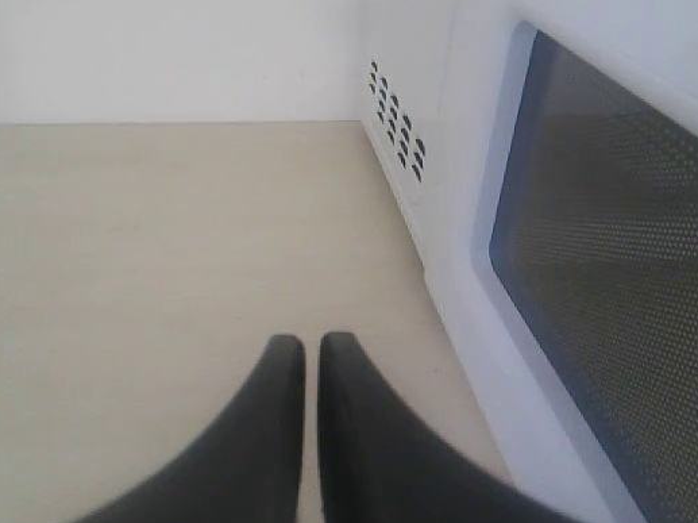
range delta the surface at (551, 465) minus the surface at (458, 475) ... 20.6 cm.
extra depth of the surface at (361, 100) over the surface at (660, 487) ... 41.6 cm.
the surface at (219, 254) z-depth ... 48.0 cm.
the surface at (450, 268) observed depth ... 40.0 cm.
camera-to-surface at (205, 143) distance ... 62.6 cm.
3D distance between the surface at (660, 487) and the surface at (551, 465) ... 5.9 cm.
